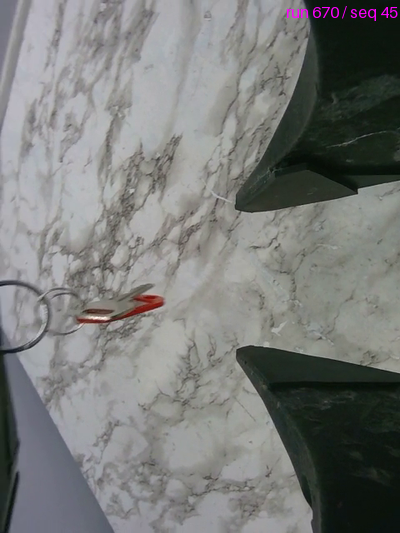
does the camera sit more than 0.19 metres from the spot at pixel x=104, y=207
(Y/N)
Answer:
Y
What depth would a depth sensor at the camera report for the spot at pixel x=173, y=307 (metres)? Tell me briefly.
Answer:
0.369 metres.
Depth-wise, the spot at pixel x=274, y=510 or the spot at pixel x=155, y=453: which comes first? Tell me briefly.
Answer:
Closer: the spot at pixel x=274, y=510
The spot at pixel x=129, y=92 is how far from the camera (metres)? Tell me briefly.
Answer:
Depth: 0.357 metres.
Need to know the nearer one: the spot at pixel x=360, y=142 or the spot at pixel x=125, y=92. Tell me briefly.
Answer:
That's the spot at pixel x=360, y=142.
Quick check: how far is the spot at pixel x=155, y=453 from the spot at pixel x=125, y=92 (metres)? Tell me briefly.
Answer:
Somewhere around 0.447 metres.
